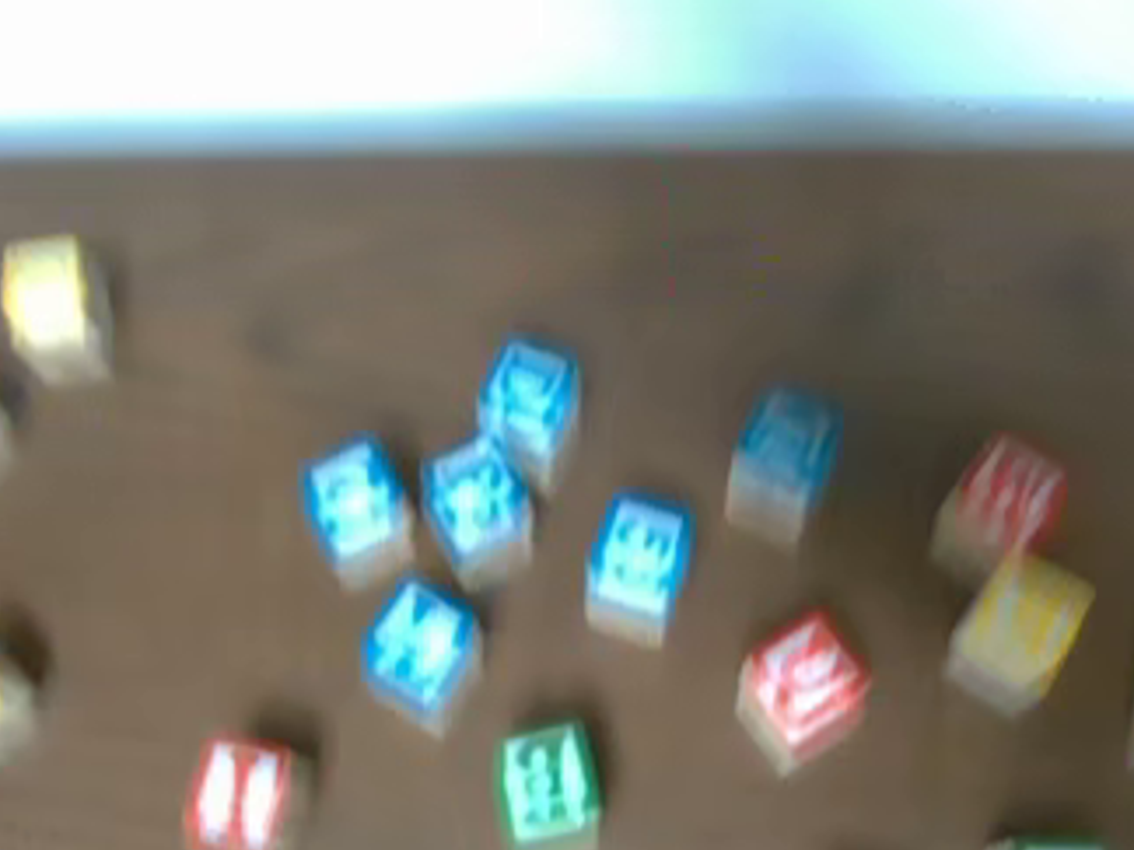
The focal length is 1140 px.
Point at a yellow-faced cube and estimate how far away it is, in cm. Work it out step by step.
Position in the image: (1009, 638)
Opposite edges: (970, 605), (1061, 657)
Size in the image = √((1061 − 970)² + (657 − 605)²) = 105 px
Physical size ≈ 3.3 cm
Depth = focal length × physical size ÷ size in the image = 1140 × 3.3 ÷ 105 = 35.8 cm
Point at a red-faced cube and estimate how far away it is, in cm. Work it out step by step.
Position in the image: (1002, 505)
Opposite edges: (956, 573), (1041, 457)
Size in the image = √((1041 − 956)² + (573 − 457)²) = 144 px
Physical size ≈ 5.2 cm
Depth = focal length × physical size ÷ size in the image = 1140 × 5.2 ÷ 144 = 41.2 cm
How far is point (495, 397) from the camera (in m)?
0.42
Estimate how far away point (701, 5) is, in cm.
44.6
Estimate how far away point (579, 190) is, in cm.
48.5
